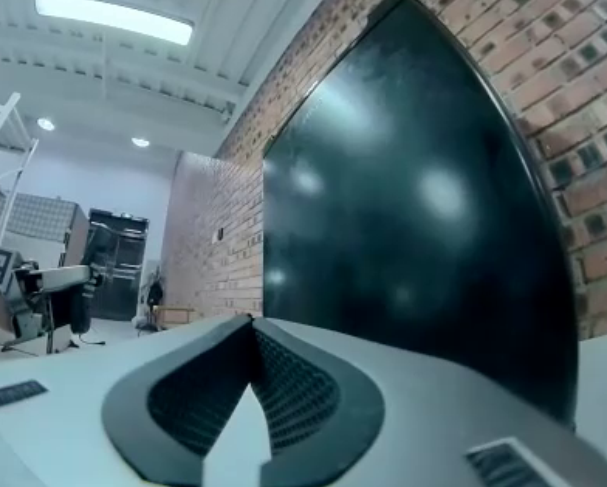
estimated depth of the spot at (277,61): 132.8 centimeters.
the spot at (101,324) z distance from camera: 376.2 centimeters.
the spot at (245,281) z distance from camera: 137.6 centimeters.
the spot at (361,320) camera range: 23.4 centimeters.
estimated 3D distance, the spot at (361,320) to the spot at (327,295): 5.6 centimeters.
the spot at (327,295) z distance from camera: 28.0 centimeters.
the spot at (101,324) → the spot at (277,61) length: 561.2 centimeters.
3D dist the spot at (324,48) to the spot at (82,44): 207.7 centimeters.
